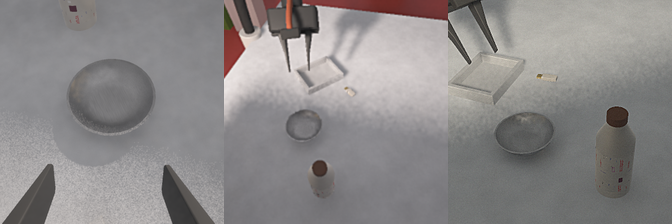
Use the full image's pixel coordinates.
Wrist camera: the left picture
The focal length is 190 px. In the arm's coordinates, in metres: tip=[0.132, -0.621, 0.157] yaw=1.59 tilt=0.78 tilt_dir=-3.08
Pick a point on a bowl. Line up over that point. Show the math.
Bowl: pixel (111, 97)
Where the gripper would land, going straight down: (113, 192)
Error right in the picture: about -0.001 m
Error up in the picture: about 0.118 m
Picture right, in the arm's axes = (cos(yaw), sin(yaw)) = (cos(1.59), sin(1.59)) = (-0.019, 1.000)
Picture up, in the arm's axes = (-sin(yaw), cos(yaw)) = (-1.000, -0.019)
Move = error right * picture right + error up * picture up = -0.001 * (-0.019, 1.000) + 0.118 * (-1.000, -0.019) = (-0.118, -0.003) m
Target = tip + move = (0.132, -0.621) + (-0.118, -0.003) = (0.014, -0.624) m
Distance to move = sqrt((-0.118)^2 + (-0.003)^2) = 0.118 m
Lined up already (within 0.02 m)? 0.118 >= 0.02, so no
